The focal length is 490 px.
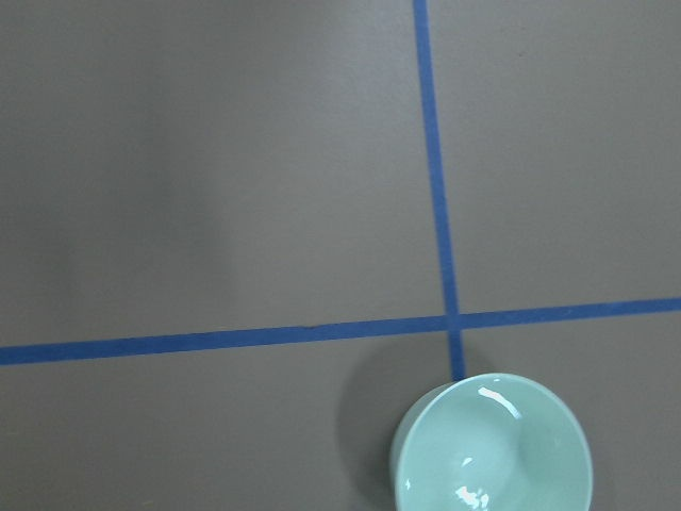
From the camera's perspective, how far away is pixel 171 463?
30.5 cm

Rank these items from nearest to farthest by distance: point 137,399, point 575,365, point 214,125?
point 137,399 < point 214,125 < point 575,365

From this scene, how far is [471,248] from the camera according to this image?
351 millimetres

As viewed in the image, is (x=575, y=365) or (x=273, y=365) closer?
(x=273, y=365)

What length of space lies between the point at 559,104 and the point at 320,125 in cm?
18.4

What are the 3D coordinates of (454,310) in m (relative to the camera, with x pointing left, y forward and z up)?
(-0.080, 0.345, -0.037)

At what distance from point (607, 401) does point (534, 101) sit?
0.226 m

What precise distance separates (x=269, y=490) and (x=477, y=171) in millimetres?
258

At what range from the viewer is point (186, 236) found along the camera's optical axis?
320 mm

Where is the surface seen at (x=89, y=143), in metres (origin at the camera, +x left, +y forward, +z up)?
(0.160, 0.315, 0.073)

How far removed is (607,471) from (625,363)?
0.254 feet

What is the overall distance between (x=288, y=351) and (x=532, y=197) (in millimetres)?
208

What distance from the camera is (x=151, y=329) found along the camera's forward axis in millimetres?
311

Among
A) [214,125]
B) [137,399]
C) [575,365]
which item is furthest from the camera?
[575,365]

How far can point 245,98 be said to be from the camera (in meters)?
0.335

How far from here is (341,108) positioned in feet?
1.132

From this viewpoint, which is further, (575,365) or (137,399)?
(575,365)

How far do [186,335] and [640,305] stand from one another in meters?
0.326

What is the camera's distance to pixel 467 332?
1.131 ft

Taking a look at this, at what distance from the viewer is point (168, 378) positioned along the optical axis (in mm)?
310

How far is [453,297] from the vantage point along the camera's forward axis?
34.5 centimetres

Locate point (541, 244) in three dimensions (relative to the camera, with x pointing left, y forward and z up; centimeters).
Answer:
(-14.6, 36.1, 1.0)

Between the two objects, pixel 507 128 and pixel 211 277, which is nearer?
pixel 211 277
